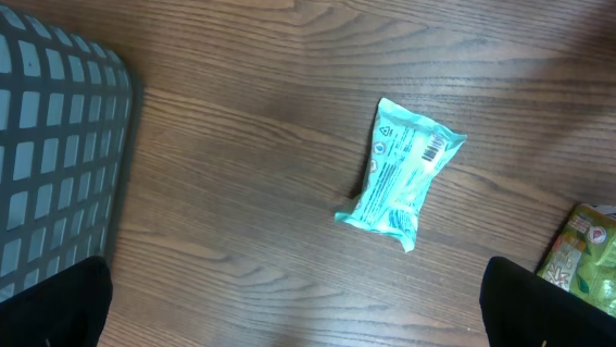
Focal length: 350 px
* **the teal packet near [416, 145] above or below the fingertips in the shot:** above
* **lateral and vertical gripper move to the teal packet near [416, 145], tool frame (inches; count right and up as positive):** [4.6, -2.6]
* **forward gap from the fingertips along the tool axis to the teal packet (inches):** 8.9
